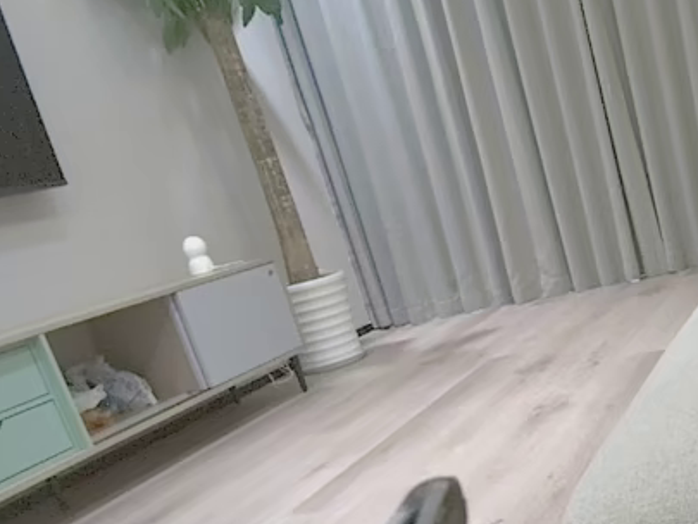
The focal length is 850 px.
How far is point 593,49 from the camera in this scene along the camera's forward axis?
3584 mm

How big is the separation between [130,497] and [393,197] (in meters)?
2.037

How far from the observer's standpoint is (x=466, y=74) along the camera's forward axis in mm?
3879

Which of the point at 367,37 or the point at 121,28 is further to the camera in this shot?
the point at 367,37

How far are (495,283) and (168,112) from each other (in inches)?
56.56

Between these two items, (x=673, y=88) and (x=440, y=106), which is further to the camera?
(x=440, y=106)

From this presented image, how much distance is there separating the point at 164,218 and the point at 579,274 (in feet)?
5.376

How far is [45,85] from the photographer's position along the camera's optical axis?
10.521 feet

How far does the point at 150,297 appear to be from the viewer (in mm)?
2806

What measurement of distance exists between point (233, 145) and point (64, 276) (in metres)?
1.017

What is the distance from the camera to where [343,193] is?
425.8cm

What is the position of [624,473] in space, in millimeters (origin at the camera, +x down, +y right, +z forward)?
(160, 207, 630)

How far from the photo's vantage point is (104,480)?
9.246ft

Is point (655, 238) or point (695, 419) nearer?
point (695, 419)

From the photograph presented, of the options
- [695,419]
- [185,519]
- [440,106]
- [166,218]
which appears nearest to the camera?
[695,419]

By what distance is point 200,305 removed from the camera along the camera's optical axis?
9.639ft

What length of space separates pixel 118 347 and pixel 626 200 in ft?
6.628

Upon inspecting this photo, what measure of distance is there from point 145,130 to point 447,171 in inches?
47.87

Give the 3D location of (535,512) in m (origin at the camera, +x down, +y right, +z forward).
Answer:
(0.440, 0.313, 1.468)

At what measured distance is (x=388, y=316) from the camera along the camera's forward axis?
13.915ft

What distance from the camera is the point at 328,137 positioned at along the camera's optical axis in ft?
13.939

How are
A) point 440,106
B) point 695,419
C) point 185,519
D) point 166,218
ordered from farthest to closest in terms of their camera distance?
point 440,106, point 166,218, point 185,519, point 695,419

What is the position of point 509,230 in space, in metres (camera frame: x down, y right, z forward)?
(-0.158, 0.696, 3.880)
